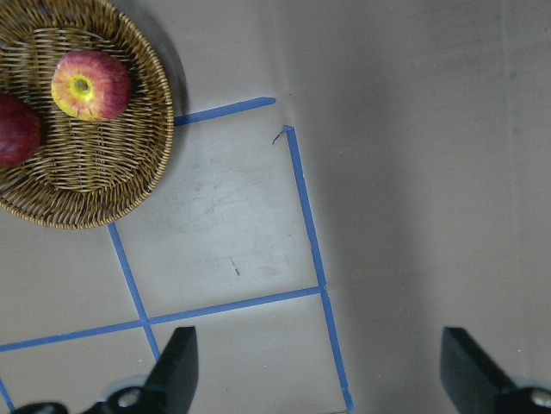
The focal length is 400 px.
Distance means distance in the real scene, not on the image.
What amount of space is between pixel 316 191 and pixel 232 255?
133 mm

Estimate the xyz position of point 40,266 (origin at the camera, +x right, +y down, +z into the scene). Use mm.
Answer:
(-313, 77, 517)

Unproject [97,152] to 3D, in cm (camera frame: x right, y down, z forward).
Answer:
(-21.4, -6.2, 46.5)

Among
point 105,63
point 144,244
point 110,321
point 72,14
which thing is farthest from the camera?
point 110,321

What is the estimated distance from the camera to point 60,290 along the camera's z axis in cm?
52.6

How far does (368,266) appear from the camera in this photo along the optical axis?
50.1 cm

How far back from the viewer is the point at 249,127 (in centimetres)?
45.6

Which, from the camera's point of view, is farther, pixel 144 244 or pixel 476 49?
pixel 144 244

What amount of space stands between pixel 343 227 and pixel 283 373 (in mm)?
227

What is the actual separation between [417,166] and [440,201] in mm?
51

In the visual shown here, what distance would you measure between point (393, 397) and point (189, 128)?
1.478 ft

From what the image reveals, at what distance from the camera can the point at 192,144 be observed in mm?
464

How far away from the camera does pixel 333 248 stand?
496 mm

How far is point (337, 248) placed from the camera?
49.6 centimetres

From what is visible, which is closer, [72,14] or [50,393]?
[72,14]

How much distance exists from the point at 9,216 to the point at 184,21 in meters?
0.32

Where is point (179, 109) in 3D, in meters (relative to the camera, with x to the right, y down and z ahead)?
(-0.117, -0.109, 0.453)

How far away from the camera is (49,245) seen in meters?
0.51

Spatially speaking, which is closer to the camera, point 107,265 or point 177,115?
point 177,115

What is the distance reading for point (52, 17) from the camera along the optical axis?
0.42 meters

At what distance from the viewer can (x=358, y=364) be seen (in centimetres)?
54.4

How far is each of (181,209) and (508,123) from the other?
388 millimetres

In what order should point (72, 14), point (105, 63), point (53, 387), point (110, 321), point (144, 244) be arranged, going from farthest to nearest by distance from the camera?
point (53, 387), point (110, 321), point (144, 244), point (72, 14), point (105, 63)
